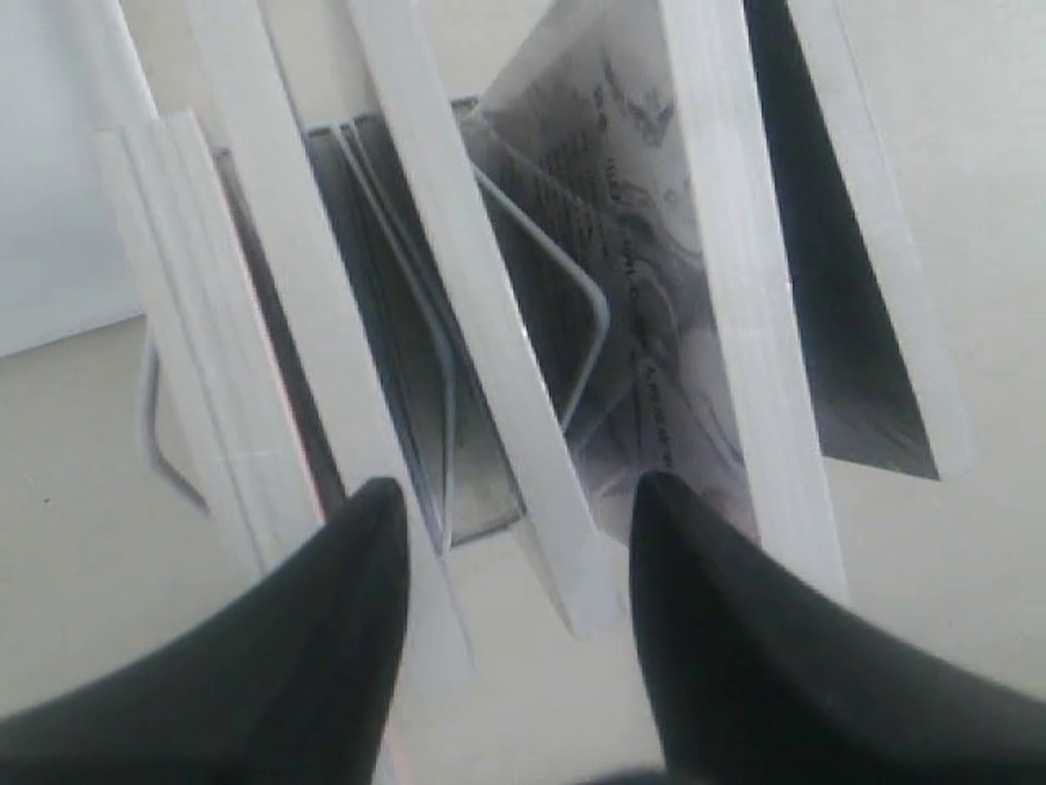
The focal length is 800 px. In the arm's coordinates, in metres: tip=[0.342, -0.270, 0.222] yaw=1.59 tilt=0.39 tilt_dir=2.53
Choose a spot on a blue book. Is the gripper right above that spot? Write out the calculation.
Blue book: at (363, 262)
Where the gripper would land: (394, 404)
Error right in the picture ≈ -0.013 m
Error up in the picture ≈ 0.061 m
Picture right, in the arm's axes = (cos(yaw), sin(yaw)) = (cos(1.59), sin(1.59)) = (-0.019, 1.000)
Picture up, in the arm's axes = (-sin(yaw), cos(yaw)) = (-1.000, -0.019)
Move = error right * picture right + error up * picture up = -0.013 * (-0.019, 1.000) + 0.061 * (-1.000, -0.019) = (-0.061, -0.014) m
Goal = tip + move = (0.342, -0.270) + (-0.061, -0.014) = (0.281, -0.284) m
Length of the move = sqrt((-0.061)^2 + (-0.014)^2) = 0.063 m
Lined up (within 0.02 m)? 0.063 >= 0.02, so no
